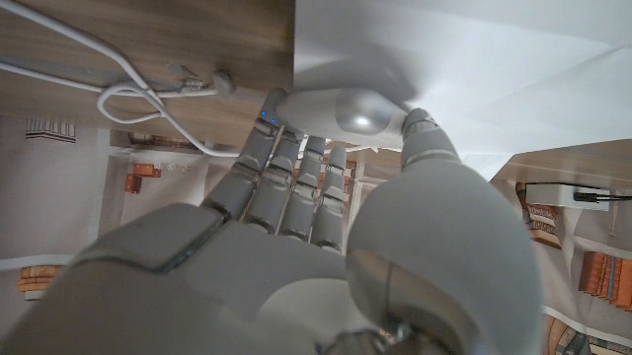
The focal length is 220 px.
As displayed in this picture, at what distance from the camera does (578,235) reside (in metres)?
0.571

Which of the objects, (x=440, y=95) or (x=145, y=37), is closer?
(x=145, y=37)

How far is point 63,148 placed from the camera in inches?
15.75

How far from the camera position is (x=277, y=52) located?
119 millimetres

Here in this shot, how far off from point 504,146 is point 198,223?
29.6cm

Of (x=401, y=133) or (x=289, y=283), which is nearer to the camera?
(x=289, y=283)

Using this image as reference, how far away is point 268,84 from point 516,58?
14.0cm

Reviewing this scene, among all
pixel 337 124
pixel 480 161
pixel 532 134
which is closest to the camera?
pixel 337 124

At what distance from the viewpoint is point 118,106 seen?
24.0cm

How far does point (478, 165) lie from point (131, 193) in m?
0.593

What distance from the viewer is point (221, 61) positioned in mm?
134

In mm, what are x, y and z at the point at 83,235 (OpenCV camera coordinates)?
(-455, 88, 421)

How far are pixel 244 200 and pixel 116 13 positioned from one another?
0.101 meters

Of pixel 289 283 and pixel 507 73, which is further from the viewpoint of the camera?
pixel 507 73

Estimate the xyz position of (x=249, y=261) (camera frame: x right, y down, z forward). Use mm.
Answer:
(-21, 21, 65)

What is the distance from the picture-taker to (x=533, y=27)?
0.084 meters

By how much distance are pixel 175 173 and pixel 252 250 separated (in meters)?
0.458

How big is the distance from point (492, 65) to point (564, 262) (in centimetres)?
70.6

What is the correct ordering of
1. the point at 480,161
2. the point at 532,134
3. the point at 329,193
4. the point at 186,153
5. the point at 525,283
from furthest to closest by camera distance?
1. the point at 186,153
2. the point at 480,161
3. the point at 532,134
4. the point at 329,193
5. the point at 525,283

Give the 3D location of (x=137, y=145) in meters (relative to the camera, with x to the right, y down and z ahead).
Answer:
(-0.356, -0.072, 0.428)

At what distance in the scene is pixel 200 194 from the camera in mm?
439

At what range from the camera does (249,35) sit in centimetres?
10.7

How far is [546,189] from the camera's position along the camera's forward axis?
0.501 m
